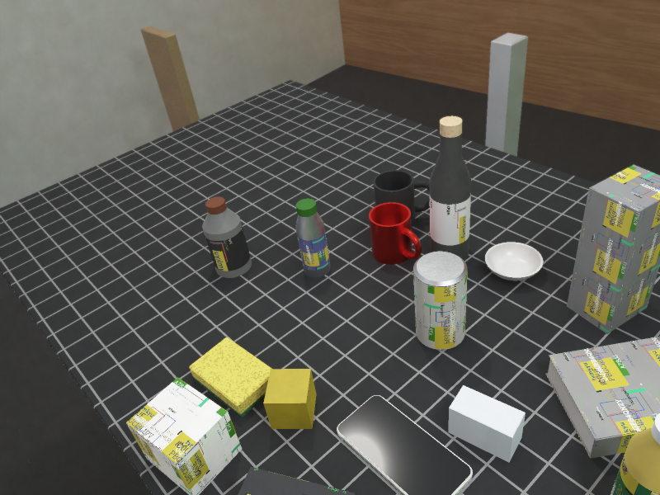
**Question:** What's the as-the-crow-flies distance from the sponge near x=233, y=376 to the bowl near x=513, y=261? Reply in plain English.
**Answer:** Taking depth into account, the sponge near x=233, y=376 and the bowl near x=513, y=261 are 45.4 cm apart.

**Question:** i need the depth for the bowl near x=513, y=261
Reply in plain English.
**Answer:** The estimated depth of the bowl near x=513, y=261 from the camera is 86.7 cm.

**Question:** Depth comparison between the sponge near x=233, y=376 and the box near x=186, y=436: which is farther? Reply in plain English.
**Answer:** Given the sponge near x=233, y=376 and the box near x=186, y=436, the farther one from the lens is the sponge.

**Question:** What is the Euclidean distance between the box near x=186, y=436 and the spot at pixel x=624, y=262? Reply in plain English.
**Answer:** Measured in 3D, the distance from the box near x=186, y=436 to the spot at pixel x=624, y=262 is 53.7 cm.

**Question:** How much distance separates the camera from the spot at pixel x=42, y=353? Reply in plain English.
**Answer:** From the look of it, the spot at pixel x=42, y=353 is 207.2 cm from the camera.

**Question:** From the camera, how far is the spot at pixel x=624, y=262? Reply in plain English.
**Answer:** The estimated depth of the spot at pixel x=624, y=262 from the camera is 66.6 cm.

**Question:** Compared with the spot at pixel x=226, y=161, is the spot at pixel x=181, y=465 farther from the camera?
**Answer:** Nope

